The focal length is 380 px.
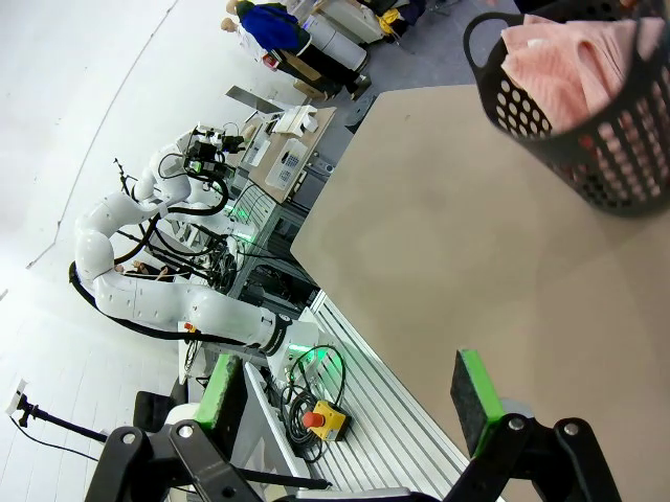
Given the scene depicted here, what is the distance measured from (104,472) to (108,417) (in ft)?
11.92

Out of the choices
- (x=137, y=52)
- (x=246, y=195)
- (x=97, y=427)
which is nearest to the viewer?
(x=246, y=195)

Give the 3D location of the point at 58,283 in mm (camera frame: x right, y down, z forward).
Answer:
(-3250, 314, 3566)

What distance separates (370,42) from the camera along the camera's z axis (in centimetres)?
387.8

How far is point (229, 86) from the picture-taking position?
3.90 metres

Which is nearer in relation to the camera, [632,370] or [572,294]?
[632,370]

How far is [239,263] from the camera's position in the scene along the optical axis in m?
1.95

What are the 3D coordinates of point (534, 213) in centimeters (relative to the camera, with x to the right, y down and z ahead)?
(29.8, -6.5, 51.4)

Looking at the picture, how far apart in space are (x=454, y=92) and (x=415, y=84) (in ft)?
7.93

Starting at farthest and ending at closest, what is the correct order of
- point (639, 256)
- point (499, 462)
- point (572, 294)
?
1. point (572, 294)
2. point (639, 256)
3. point (499, 462)

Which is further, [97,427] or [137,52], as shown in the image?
[137,52]

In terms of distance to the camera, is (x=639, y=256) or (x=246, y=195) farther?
(x=246, y=195)

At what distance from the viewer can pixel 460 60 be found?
8.202ft

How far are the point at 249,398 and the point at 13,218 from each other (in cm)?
430.1

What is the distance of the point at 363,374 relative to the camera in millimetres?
895

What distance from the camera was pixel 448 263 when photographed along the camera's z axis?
24.71 inches

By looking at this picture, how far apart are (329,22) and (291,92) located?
3.237 feet

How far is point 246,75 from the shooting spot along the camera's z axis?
3925 mm

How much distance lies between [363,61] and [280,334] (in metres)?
3.84

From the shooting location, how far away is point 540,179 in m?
0.53

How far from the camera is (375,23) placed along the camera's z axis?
3.39 m

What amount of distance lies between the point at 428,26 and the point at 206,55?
2408mm

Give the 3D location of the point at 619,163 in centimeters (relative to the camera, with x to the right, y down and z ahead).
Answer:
(29.1, -9.6, 30.4)
